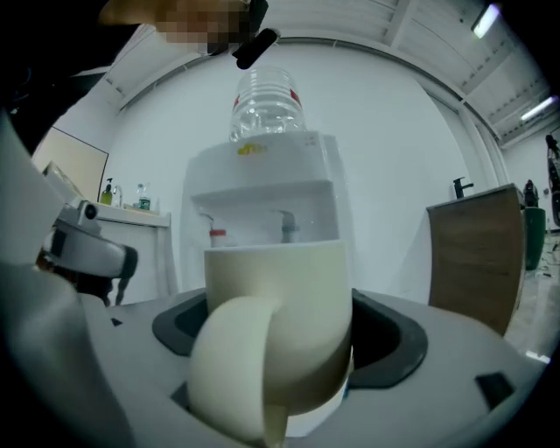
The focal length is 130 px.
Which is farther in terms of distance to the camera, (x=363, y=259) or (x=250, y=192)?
(x=363, y=259)

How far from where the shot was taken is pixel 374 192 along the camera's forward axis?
511 mm

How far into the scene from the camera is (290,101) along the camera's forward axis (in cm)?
30.2

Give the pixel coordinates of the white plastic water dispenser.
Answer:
(262,189)

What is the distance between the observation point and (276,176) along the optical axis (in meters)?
0.20

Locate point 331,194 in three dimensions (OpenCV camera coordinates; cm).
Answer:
(7.6, -4.3, 19.1)

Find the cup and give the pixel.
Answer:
[278,301]

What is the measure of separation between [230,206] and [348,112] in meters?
0.83

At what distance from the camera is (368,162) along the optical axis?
52.6 centimetres

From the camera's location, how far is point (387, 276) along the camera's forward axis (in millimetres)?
466

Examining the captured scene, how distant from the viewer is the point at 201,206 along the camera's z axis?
0.23 m

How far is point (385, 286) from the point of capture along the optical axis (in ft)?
1.51

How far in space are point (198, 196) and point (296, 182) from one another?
0.17m

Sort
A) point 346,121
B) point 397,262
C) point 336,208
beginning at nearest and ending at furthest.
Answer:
point 336,208 → point 397,262 → point 346,121

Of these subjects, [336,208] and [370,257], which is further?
[370,257]

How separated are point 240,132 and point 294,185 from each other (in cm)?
22.3

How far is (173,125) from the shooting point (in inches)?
26.07

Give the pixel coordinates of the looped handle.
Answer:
[230,372]

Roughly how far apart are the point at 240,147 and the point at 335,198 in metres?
0.18

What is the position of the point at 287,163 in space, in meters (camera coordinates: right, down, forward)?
(0.010, -0.095, 0.198)
